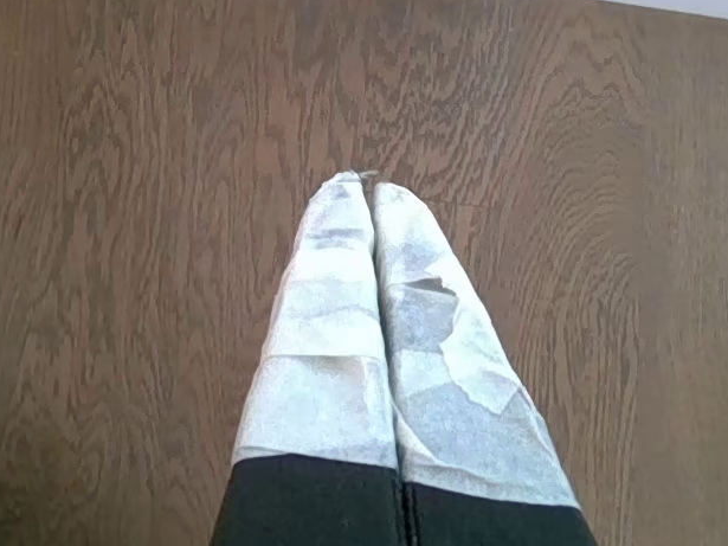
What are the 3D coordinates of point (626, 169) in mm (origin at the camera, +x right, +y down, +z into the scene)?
(228, -91, 686)

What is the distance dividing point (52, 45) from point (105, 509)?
1.296 feet

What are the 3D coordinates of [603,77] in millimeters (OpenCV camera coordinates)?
(212, -176, 696)

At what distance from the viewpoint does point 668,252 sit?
68.0 centimetres

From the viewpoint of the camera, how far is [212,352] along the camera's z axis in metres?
0.62

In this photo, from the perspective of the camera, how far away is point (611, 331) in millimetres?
665

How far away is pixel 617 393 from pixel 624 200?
16.6 centimetres

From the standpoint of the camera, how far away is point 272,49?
663 millimetres

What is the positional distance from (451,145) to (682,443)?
1.030 feet

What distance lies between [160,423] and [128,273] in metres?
0.13

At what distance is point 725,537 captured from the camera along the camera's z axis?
652 mm

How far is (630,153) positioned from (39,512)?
1.899 ft

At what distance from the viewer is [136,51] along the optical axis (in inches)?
25.49

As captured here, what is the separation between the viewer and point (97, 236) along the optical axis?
24.40 inches

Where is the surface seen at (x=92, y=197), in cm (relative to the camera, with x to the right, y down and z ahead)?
(-22.9, -6.4, 62.4)

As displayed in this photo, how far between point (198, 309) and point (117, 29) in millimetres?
260

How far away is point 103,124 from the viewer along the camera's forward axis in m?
0.63

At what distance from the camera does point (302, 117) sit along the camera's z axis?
65.7 cm
